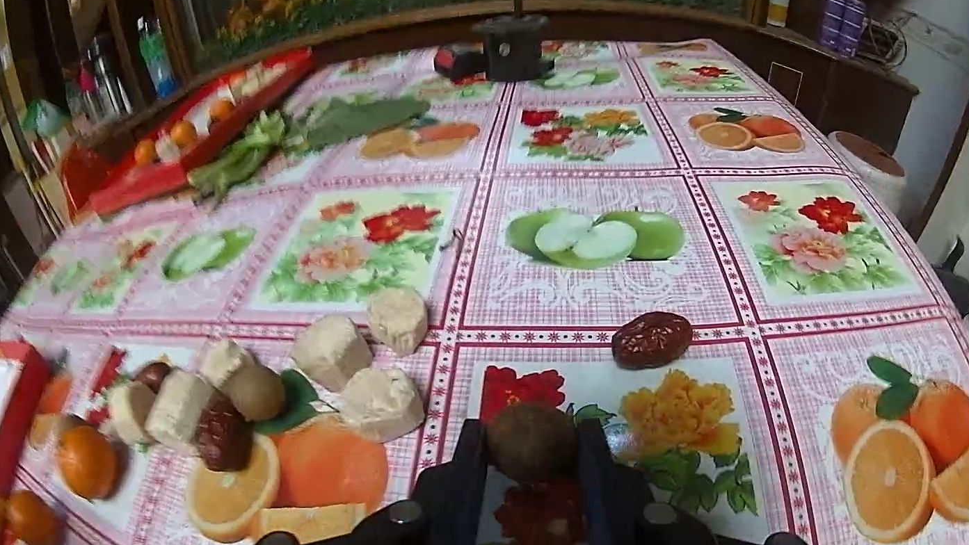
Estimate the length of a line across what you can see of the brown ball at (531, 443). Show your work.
True size ~ 2.1 cm
Endpoints: (527, 403), (536, 480)
Size in the image = sqrt((536 - 527)**2 + (480 - 403)**2) = 78 px
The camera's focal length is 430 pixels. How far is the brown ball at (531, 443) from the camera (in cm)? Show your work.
Depth = focal length * true size / size in the image = 430 * 2.1 / 78 = 11.6 cm
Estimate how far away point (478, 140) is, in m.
0.257
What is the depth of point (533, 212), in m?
0.203
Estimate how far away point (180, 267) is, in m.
0.196
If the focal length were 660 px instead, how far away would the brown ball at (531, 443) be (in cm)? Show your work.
Depth = focal length * true size / size in the image = 660 * 2.1 / 78 = 17.8 cm
